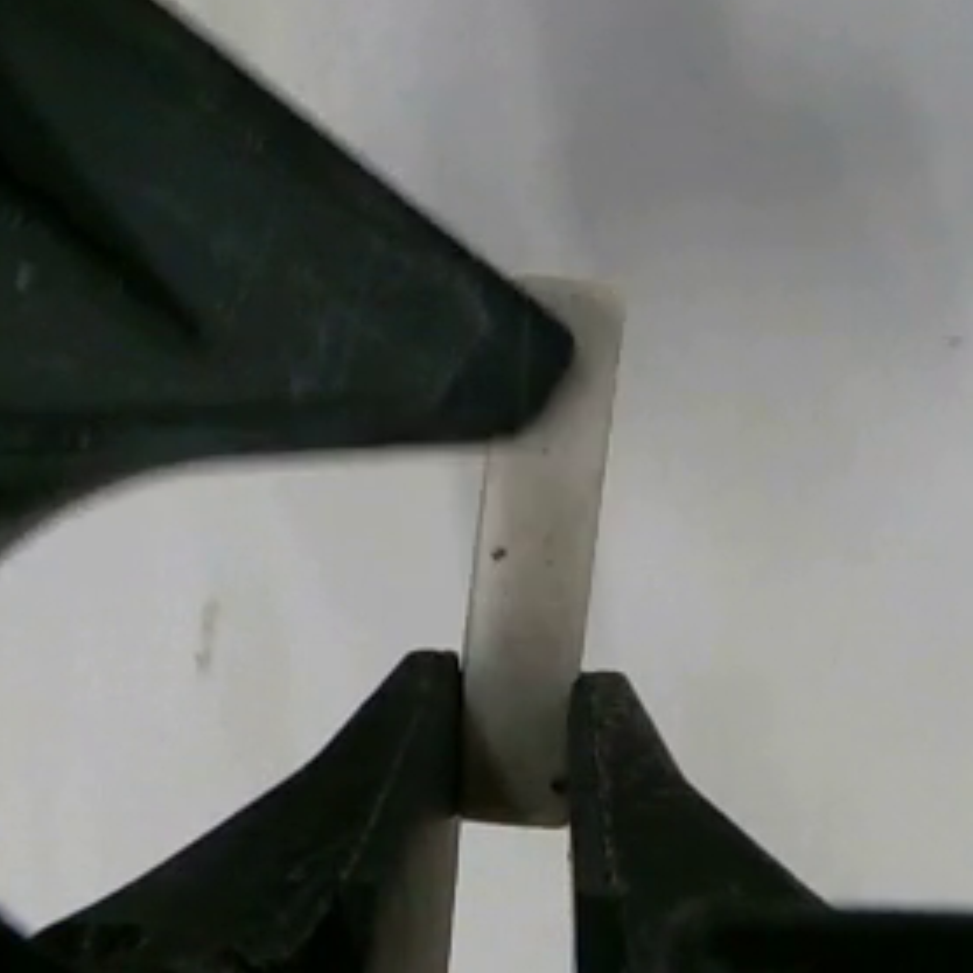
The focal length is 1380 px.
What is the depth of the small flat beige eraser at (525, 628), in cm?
13.7
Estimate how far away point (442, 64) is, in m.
0.398
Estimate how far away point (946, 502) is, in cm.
28.9
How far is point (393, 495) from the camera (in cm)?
40.2
